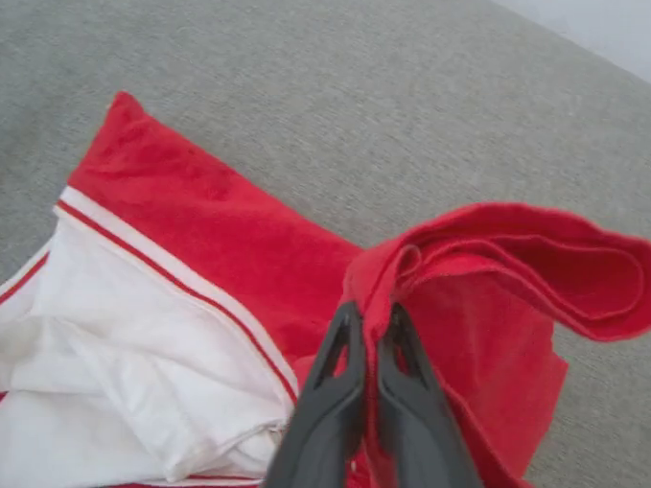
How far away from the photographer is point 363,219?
0.896 ft

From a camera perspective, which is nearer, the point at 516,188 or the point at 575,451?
the point at 575,451

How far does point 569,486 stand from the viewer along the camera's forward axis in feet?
0.72

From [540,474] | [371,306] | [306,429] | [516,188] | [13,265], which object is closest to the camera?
[306,429]

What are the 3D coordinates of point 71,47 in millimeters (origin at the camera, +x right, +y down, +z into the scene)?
(-158, -123, 312)

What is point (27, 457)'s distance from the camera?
8.55 inches

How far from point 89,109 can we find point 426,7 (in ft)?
0.85

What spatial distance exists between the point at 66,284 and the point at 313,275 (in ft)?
0.40

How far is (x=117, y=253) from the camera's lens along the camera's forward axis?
0.25 m

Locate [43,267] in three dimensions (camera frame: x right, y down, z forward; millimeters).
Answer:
(-141, 12, 251)

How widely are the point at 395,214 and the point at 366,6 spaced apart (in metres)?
0.19

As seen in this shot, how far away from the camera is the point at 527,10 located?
0.50 m

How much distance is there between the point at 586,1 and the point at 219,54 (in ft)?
1.27

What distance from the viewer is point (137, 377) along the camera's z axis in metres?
0.21

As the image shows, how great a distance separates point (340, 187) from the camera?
0.28m

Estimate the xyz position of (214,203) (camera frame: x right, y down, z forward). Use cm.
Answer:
(-5.8, -2.1, 25.9)

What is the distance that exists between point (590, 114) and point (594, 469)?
0.812ft

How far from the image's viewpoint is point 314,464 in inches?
2.53

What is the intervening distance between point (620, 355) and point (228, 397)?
210mm

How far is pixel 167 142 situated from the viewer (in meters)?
0.27

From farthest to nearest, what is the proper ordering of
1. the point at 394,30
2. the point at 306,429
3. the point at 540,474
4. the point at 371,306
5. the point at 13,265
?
the point at 394,30
the point at 13,265
the point at 540,474
the point at 371,306
the point at 306,429

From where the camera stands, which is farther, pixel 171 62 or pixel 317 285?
pixel 171 62

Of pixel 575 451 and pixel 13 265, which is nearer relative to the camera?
pixel 575 451
